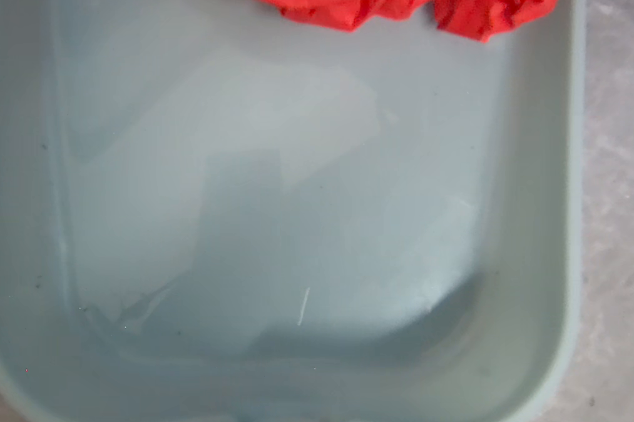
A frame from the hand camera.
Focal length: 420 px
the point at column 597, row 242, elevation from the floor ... 0 inches
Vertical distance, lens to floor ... 4 inches
